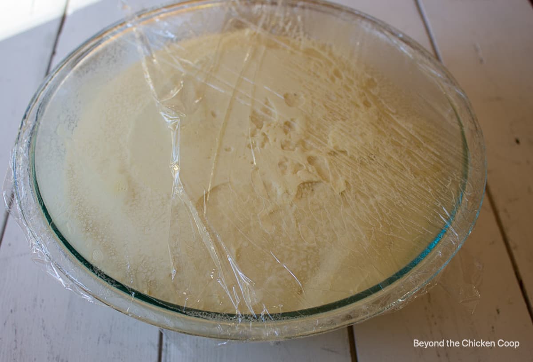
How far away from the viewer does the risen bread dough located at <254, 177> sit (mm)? About 306 millimetres.
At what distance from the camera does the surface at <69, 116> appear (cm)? About 33.2 centimetres.
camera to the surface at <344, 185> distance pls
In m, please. About 0.305 metres.
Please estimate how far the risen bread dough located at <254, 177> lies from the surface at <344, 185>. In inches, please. About 1.9 inches.
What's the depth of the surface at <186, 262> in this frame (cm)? About 28.6 centimetres.
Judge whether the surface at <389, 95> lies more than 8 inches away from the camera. Yes.
